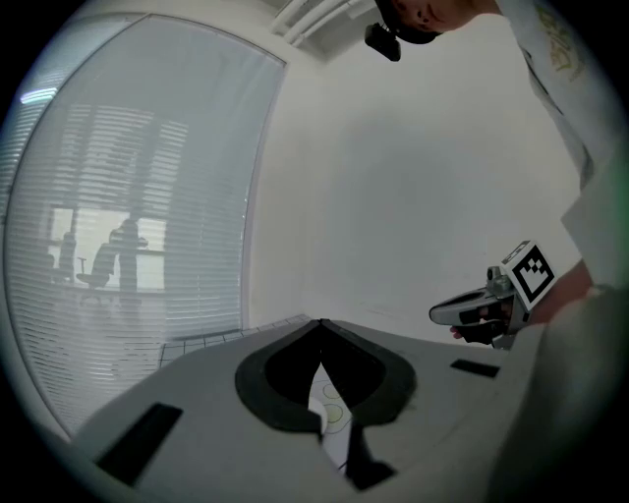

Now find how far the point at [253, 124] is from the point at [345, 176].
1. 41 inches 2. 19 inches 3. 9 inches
2.
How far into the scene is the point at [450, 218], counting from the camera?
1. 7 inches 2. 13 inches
2.
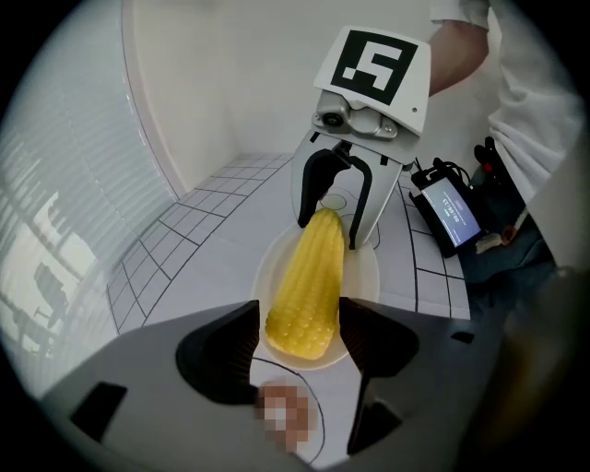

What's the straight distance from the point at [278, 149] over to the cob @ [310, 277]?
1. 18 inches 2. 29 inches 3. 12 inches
1.
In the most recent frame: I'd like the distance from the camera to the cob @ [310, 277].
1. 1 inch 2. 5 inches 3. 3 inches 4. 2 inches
3.
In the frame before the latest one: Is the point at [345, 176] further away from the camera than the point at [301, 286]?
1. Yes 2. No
2.
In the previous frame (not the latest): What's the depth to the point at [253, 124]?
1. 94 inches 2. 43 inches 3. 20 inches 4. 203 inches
3.
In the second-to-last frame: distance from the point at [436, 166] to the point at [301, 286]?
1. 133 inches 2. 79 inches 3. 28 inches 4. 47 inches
3.
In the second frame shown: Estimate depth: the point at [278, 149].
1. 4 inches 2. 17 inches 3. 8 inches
2.
